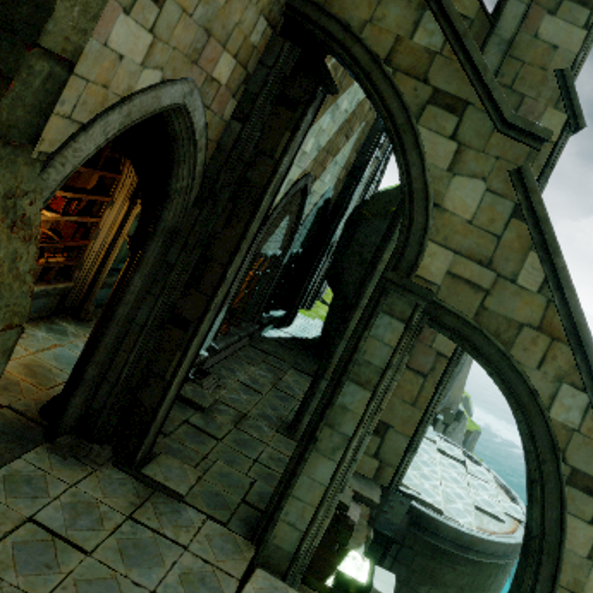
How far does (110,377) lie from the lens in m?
9.35

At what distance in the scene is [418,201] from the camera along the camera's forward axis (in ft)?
26.2

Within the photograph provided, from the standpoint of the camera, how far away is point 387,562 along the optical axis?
1336 cm

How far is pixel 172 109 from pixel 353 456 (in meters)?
5.59

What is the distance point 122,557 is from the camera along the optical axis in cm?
793

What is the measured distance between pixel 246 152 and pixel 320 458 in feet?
15.7

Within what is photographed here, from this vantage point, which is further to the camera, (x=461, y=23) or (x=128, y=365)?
(x=128, y=365)

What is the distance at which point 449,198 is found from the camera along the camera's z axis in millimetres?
7890

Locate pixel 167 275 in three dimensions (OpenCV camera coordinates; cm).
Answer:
(-194, -38, 900)

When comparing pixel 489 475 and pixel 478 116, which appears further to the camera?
pixel 489 475

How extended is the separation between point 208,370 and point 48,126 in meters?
9.54

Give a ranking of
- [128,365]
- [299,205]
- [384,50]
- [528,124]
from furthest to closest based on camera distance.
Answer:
[299,205] → [128,365] → [384,50] → [528,124]

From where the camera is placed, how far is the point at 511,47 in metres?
11.2

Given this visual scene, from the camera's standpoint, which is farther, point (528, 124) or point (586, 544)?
point (586, 544)

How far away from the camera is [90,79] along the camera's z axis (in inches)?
210

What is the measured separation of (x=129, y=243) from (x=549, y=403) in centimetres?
701

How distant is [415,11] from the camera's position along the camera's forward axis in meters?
7.69

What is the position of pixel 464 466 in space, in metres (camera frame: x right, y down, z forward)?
(5.13, 5.01, 16.83)

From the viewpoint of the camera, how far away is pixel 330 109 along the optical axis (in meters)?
13.6

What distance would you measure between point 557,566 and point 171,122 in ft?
27.1

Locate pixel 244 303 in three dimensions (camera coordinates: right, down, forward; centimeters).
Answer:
(-135, 10, 1617)

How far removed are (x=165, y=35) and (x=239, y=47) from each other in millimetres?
1865

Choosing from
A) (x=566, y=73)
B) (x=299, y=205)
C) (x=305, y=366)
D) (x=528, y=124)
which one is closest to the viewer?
(x=528, y=124)
